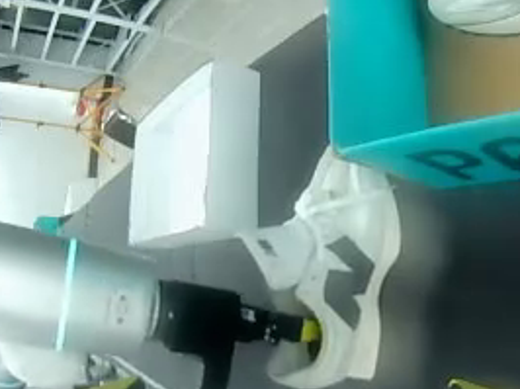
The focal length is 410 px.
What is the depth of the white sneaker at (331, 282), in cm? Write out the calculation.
Real span ≈ 23.3 cm
Edges: (310, 181), (351, 376)
Span in pixels = √((351 - 310)² + (376 - 181)²) = 199 px
Depth = focal length · real span / span in pixels = 410 · 23.3 / 199 = 48.0 cm
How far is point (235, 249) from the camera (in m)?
0.716
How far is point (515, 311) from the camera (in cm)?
34.9
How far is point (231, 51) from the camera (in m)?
2.382
